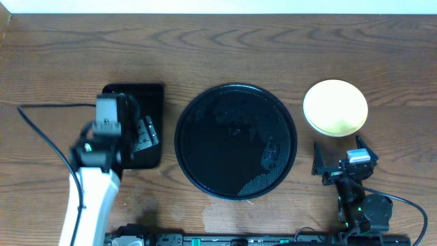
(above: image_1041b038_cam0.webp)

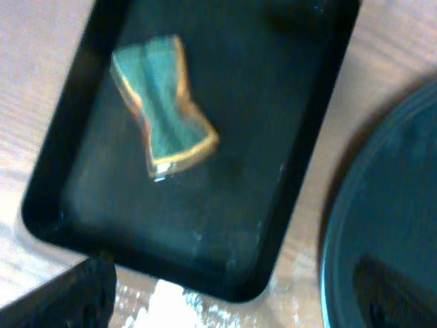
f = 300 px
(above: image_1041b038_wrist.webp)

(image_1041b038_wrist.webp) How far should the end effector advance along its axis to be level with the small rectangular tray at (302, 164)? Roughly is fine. roughly 138 mm
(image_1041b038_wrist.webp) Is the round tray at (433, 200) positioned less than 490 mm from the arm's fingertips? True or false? true
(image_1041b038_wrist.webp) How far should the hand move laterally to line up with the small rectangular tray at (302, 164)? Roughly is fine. 53 mm to the right
